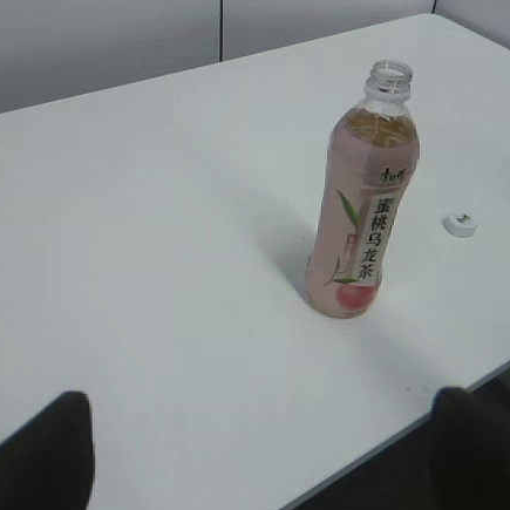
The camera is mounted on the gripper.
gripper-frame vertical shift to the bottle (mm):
21 up
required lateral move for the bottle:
right
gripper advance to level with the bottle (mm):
227
